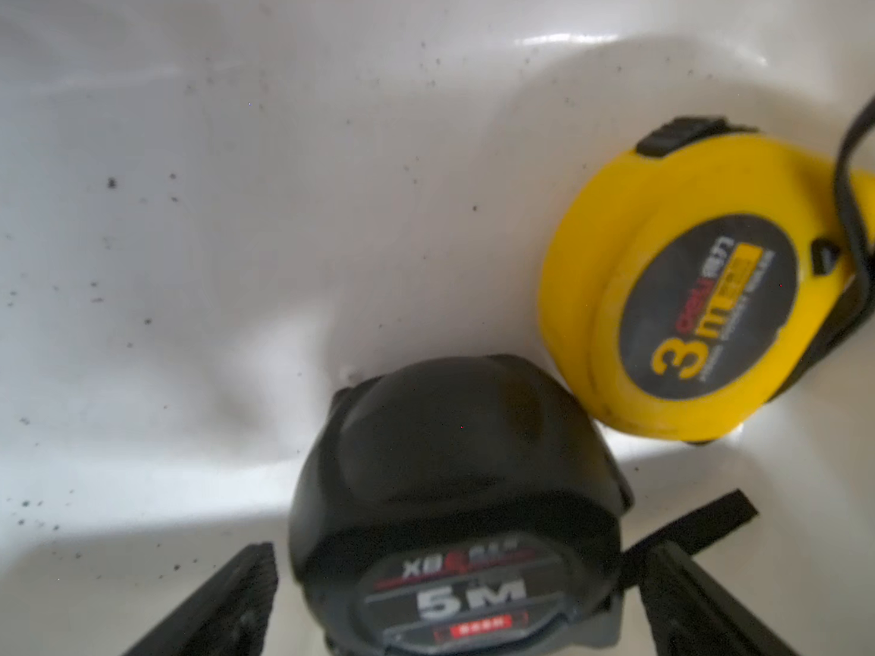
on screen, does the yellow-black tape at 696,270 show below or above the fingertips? above
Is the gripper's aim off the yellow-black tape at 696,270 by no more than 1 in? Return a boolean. false
